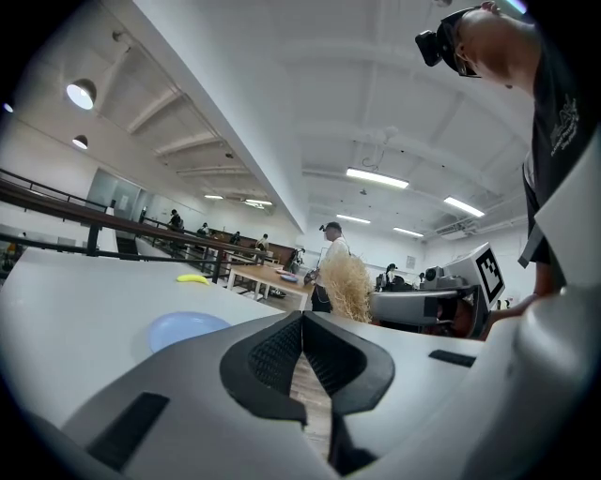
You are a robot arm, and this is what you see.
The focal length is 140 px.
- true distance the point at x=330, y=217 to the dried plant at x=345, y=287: 19.8 ft
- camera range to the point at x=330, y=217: 19.5 ft
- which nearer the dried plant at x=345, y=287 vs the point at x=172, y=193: the dried plant at x=345, y=287
